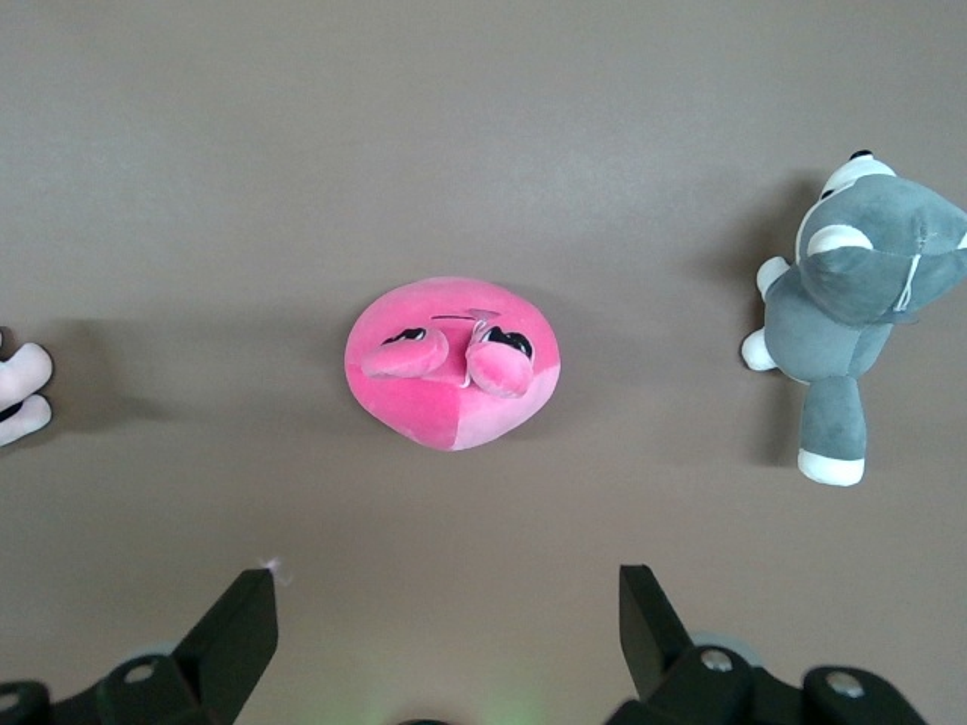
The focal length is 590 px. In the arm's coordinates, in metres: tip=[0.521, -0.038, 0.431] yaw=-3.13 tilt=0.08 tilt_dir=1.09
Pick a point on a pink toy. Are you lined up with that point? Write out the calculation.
Pink toy: pixel (451, 355)
Spot straight below the gripper: (481, 384)
Error right in the image ≈ -0.024 m
Error up in the image ≈ 0.016 m
Image right, in the arm's axes = (cos(yaw), sin(yaw)) = (cos(-3.13), sin(-3.13)) = (-1.000, -0.012)
Image up, in the arm's axes = (-sin(yaw), cos(yaw)) = (0.012, -1.000)
Move = error right × image right + error up × image up = -0.024 × (-1.000, -0.012) + 0.016 × (0.012, -1.000) = (0.024, -0.016) m
Target = tip + move = (0.521, -0.038) + (0.024, -0.016) = (0.545, -0.054) m
Length of the move = √(0.024² + (-0.016)²) = 0.029 m
Lined up (within 0.02 m)? 0.029 ≥ 0.02, so no
